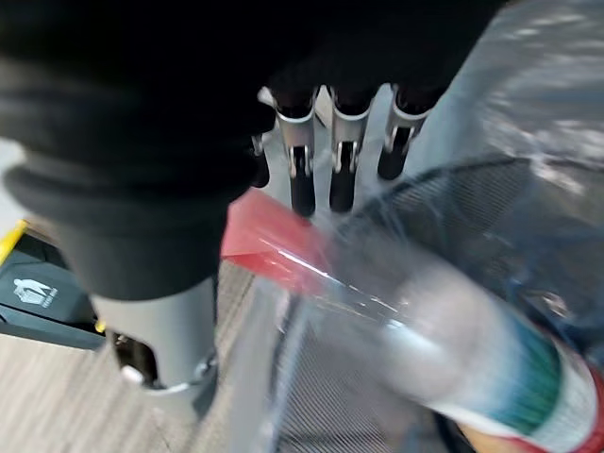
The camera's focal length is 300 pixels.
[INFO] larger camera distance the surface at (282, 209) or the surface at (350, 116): surface at (282, 209)
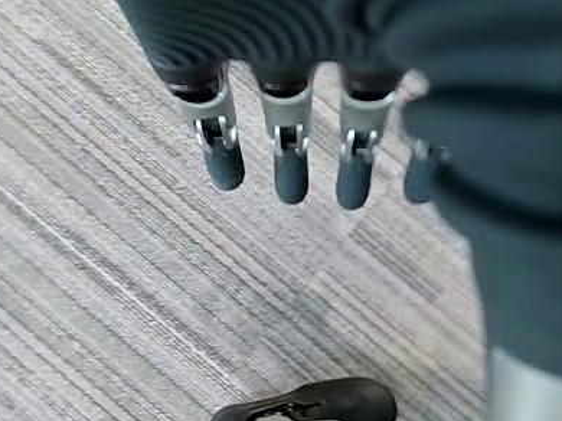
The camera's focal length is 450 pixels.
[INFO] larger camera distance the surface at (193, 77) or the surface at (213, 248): surface at (213, 248)
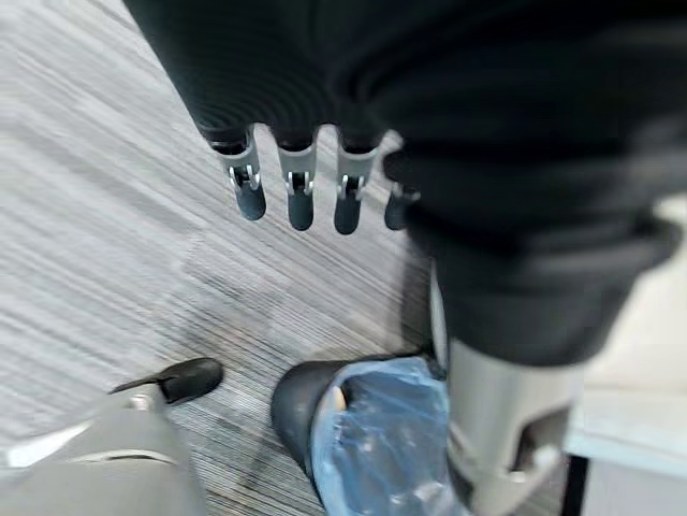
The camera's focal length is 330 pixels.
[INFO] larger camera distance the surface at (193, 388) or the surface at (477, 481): surface at (193, 388)
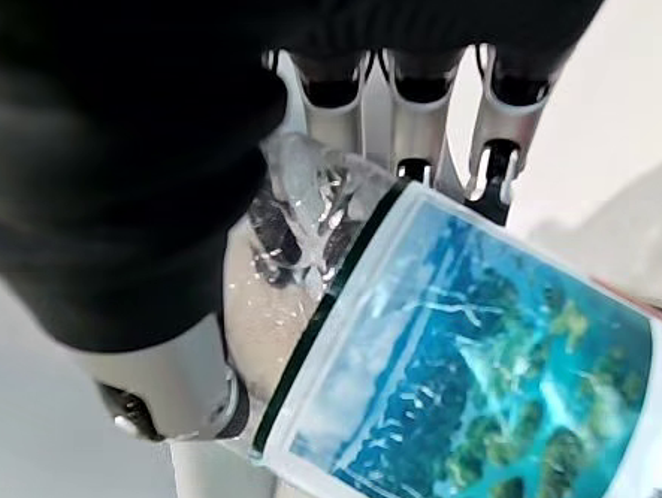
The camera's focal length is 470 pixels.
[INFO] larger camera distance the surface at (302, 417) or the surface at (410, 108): surface at (410, 108)
